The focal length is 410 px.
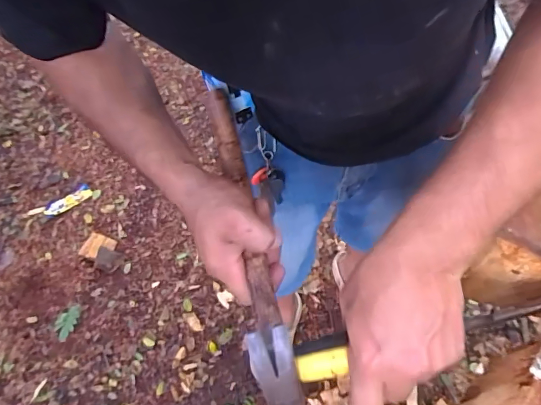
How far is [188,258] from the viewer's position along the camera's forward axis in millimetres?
1375

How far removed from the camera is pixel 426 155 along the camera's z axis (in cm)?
59.6

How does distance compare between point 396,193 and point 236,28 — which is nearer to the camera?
point 236,28

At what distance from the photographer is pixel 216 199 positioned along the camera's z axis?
13.72 inches

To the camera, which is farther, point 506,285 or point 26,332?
point 26,332

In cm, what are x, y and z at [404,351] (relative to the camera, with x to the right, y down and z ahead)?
(9.3, 10.3, 28.0)

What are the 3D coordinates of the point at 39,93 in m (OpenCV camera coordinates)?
(-1.052, -0.496, 1.849)

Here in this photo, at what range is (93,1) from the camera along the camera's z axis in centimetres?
32.6

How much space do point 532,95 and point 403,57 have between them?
107mm

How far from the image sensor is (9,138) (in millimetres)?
1698

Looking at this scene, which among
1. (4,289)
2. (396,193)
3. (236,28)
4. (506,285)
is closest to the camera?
(236,28)

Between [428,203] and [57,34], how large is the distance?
355 millimetres

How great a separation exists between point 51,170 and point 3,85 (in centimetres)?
58.3

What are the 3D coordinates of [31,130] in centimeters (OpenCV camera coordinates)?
(-101.8, -30.6, 173.1)

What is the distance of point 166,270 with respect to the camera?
1351 mm

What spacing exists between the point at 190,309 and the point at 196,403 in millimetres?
273

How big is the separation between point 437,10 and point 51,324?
4.435 ft

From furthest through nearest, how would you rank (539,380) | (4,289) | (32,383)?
1. (4,289)
2. (32,383)
3. (539,380)

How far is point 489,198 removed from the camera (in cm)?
25.9

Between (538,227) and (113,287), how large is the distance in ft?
4.10

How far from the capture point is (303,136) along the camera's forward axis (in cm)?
54.5

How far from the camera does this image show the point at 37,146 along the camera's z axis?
168.9 centimetres

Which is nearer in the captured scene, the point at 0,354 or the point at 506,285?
the point at 506,285
